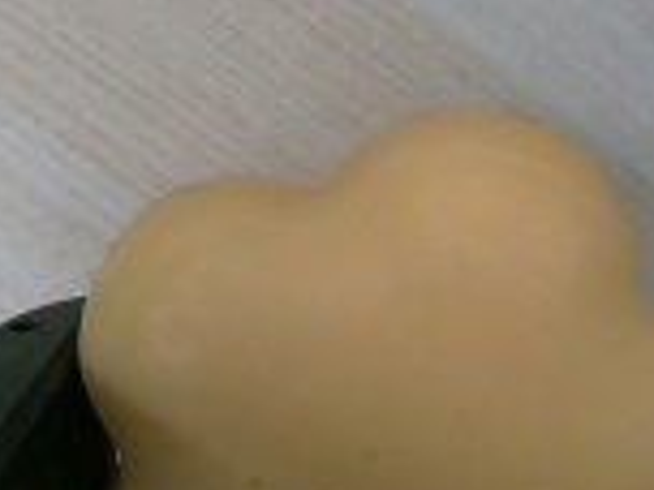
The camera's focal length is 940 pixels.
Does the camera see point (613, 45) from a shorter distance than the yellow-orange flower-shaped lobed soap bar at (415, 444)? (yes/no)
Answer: No
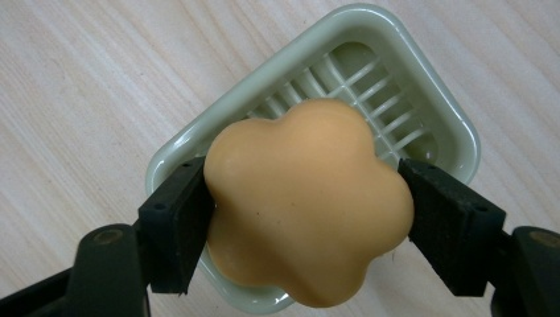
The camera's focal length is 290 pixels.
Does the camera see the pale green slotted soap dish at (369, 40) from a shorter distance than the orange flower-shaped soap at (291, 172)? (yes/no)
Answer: No
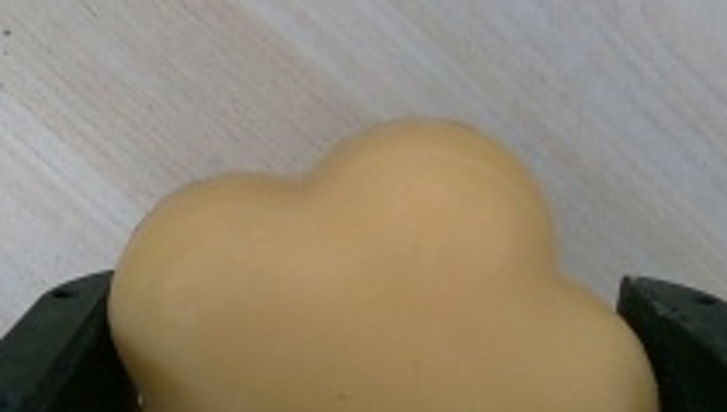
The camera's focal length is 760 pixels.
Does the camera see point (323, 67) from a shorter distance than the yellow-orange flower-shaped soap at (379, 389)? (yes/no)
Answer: No
